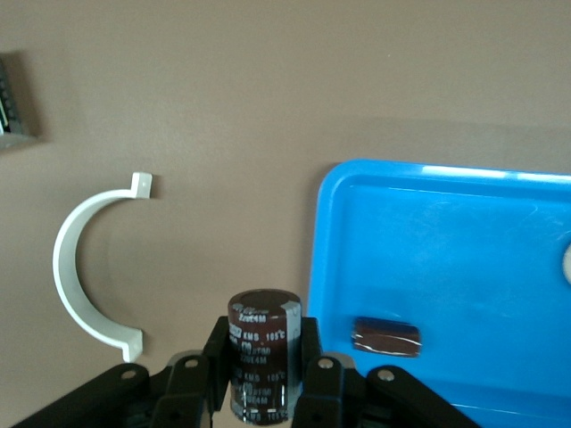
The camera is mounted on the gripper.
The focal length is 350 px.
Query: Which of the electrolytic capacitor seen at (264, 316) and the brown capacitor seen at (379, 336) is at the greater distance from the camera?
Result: The brown capacitor
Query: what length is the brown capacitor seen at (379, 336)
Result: Approx. 63 millimeters
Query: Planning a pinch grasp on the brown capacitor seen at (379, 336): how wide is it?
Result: Approx. 31 millimeters
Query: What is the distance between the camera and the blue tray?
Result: Approx. 335 millimeters
